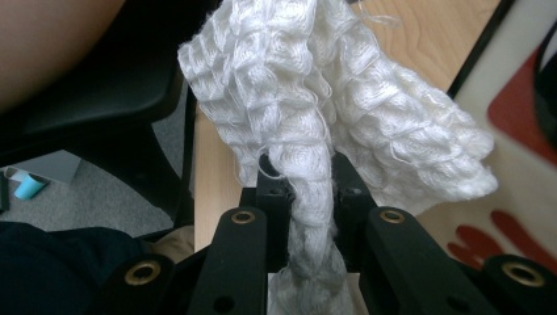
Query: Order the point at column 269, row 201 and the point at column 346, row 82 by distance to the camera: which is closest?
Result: The point at column 269, row 201 is in front.
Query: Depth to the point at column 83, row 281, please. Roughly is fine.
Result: The depth is 245 millimeters.
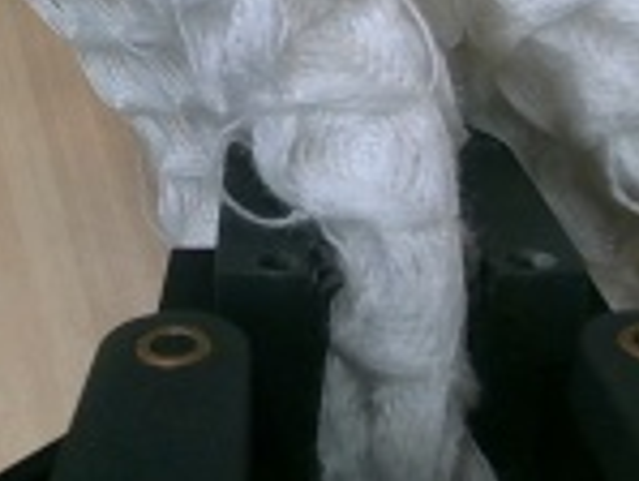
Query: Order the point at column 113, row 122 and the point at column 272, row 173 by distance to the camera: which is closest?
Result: The point at column 272, row 173 is in front.
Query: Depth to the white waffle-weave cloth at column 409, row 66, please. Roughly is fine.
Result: The depth is 84 millimeters.
